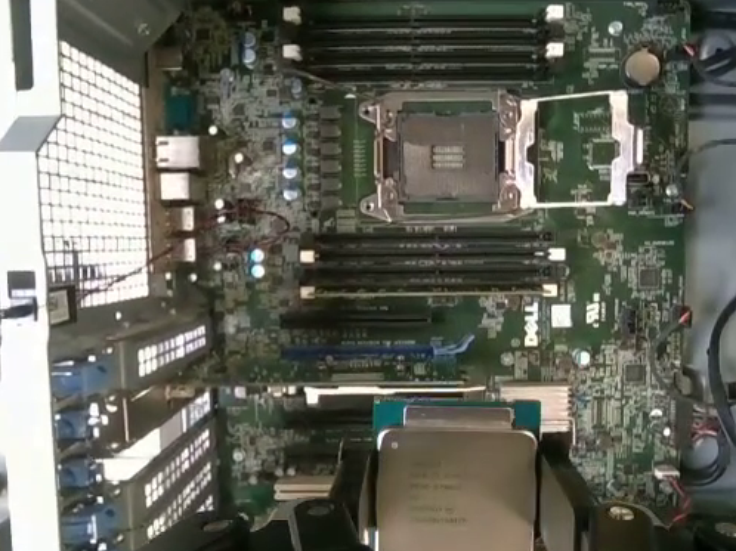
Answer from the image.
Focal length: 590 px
In this picture, how far from the camera is the surface at (732, 111)? ~34.8cm
I'd like the distance from the camera to the cpu at (457, 502). ~15.3cm
Can you tell me which is farther away, the surface at (50, 375) or the green board at (600, 299)? The green board at (600, 299)
From where this photo was taken, how far away is the surface at (497, 291)? ~34.6cm
